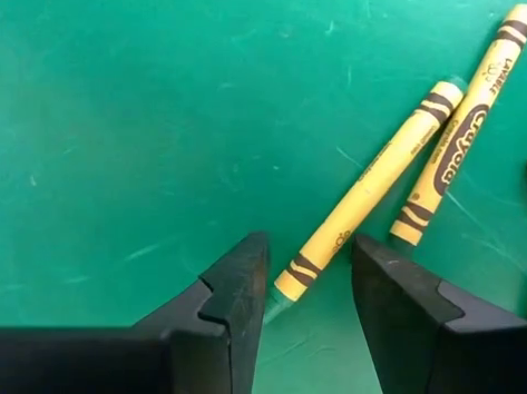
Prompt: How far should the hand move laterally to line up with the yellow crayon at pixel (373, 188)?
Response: 0.6 inches to the right

